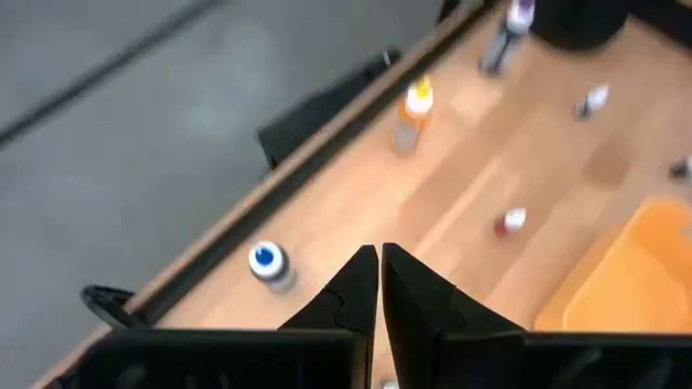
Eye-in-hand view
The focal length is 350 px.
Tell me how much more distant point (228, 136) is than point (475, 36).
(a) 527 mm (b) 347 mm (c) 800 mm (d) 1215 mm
(c)
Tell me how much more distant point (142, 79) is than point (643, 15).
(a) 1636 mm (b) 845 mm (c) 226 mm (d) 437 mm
(b)
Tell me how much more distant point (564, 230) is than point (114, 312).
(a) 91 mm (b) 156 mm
(a)
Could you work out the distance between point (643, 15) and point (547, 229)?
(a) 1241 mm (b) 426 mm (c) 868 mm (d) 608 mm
(b)
